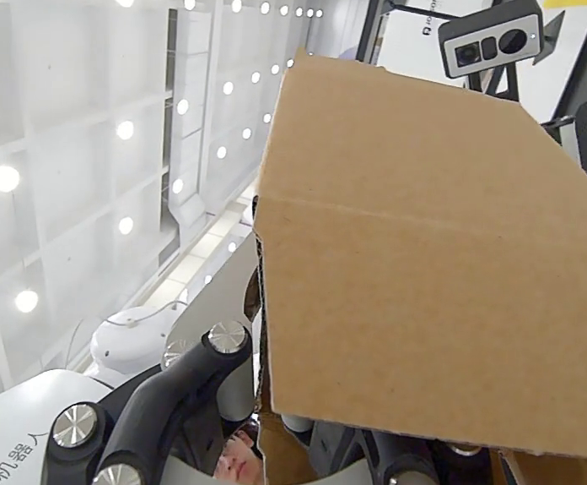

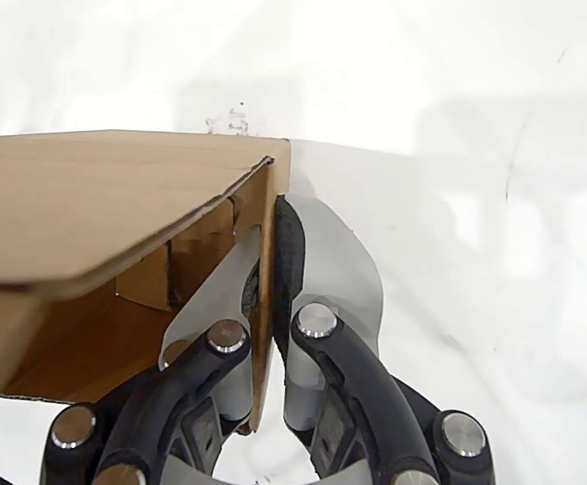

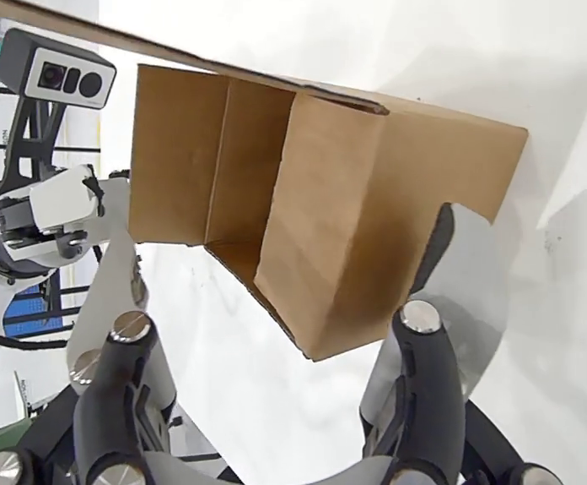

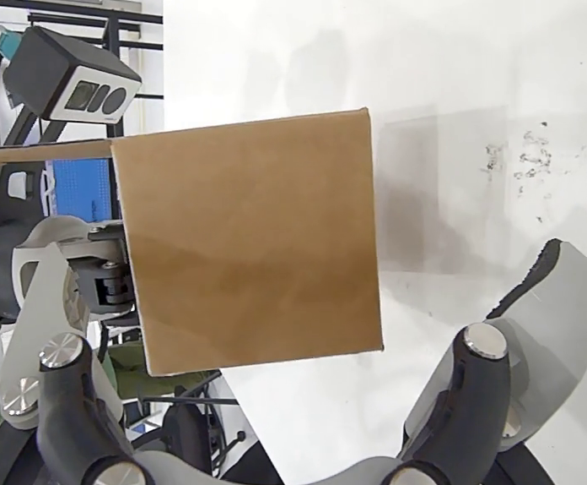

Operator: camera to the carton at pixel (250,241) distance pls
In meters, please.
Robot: 0.13
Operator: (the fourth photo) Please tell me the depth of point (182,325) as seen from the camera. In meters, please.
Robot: 0.15
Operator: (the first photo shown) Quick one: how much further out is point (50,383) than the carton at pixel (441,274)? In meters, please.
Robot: 0.33
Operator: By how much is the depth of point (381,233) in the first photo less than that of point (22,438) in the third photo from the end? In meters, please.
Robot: 0.20
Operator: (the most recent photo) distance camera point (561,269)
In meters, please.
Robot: 0.09
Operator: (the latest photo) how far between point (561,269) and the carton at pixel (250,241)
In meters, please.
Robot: 0.09
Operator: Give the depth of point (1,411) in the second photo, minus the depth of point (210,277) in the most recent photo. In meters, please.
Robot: 0.14
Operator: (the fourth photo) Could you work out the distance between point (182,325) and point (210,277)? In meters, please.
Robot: 0.02
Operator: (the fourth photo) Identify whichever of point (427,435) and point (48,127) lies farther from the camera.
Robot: point (48,127)
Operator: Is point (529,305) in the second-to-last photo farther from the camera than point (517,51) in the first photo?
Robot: nope
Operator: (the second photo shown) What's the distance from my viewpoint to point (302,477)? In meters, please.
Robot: 0.22
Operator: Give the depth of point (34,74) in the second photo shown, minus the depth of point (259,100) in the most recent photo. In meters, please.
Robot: -0.08
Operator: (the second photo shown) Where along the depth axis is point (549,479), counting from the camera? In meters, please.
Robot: 0.17
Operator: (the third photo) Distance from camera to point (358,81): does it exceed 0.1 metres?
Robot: yep
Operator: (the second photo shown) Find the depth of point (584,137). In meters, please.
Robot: 0.15
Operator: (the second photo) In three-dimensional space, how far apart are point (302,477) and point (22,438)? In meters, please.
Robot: 0.21
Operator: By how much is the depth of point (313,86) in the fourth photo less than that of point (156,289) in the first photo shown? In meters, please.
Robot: 4.75
